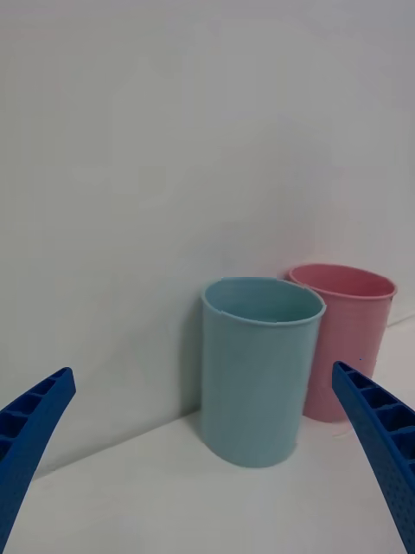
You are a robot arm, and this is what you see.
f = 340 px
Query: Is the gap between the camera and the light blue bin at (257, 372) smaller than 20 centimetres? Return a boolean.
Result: false
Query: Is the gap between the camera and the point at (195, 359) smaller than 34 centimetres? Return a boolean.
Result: false
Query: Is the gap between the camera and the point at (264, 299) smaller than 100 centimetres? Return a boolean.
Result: true
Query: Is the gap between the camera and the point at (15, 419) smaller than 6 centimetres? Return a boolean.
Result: false
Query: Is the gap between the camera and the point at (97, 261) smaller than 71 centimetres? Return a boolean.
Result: true
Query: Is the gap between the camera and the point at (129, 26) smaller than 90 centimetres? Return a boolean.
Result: true
